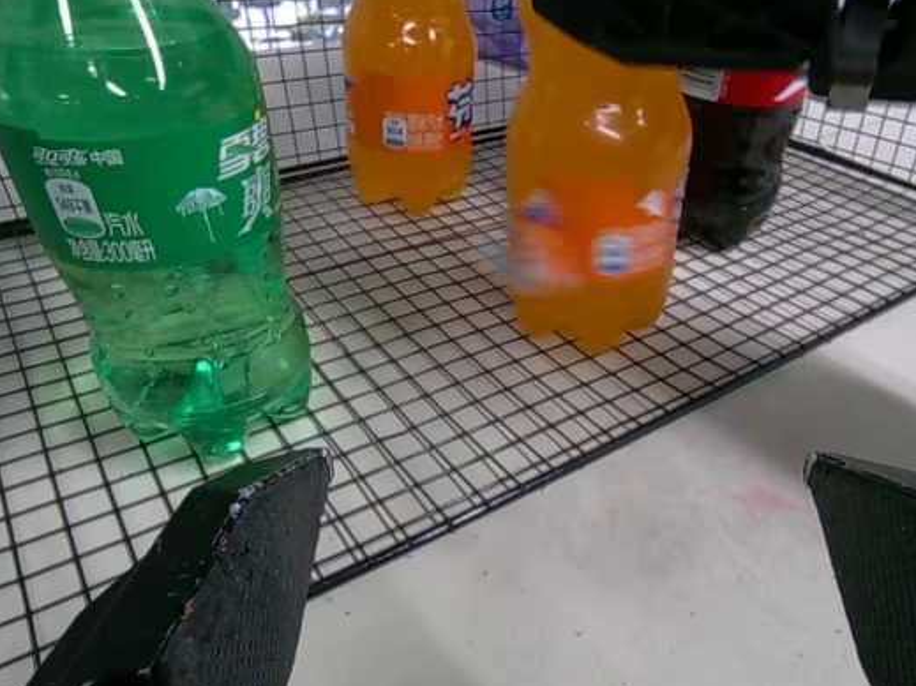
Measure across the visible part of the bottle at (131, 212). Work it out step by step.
True span ≈ 6.3 cm
Endpoints: (46, 249), (271, 153)
Apparent span = √((271 − 46)² + (249 − 153)²) = 245 px
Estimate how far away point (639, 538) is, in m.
0.198
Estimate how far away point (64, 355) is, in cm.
25.9
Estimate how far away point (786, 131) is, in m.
0.302
